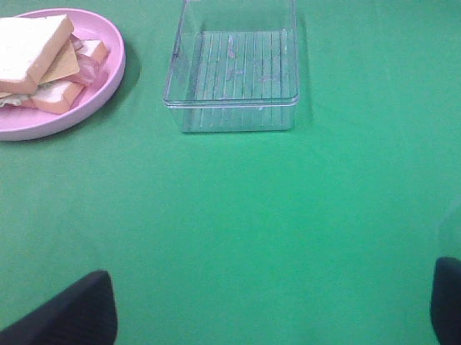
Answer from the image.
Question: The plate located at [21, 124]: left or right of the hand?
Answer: Looks like left.

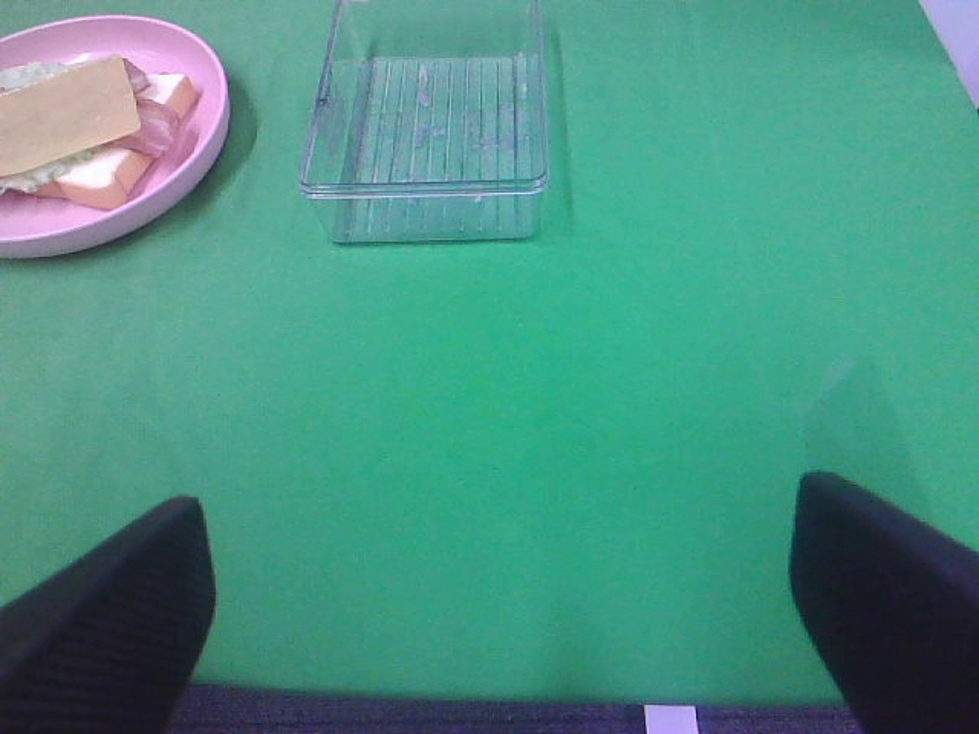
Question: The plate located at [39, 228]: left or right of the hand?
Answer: Looks like left.

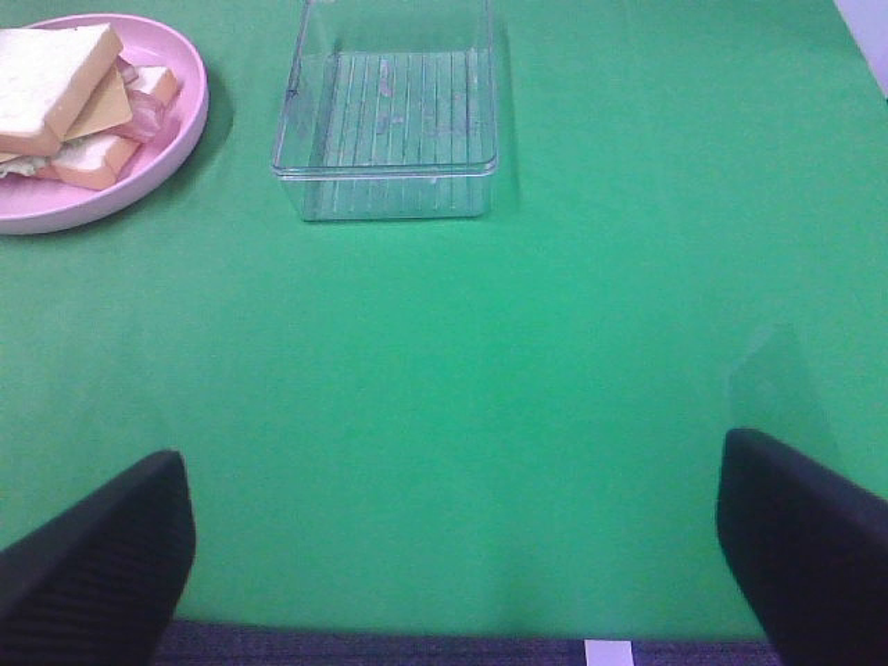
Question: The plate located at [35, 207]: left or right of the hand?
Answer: Looks like left.

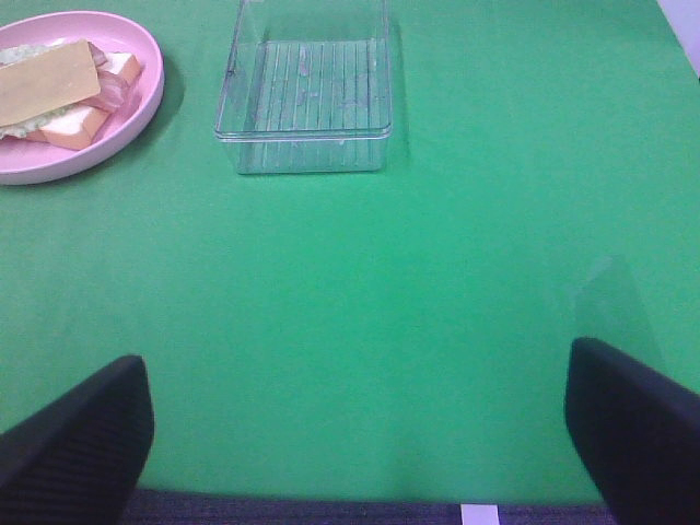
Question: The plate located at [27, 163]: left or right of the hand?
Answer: Looks like left.

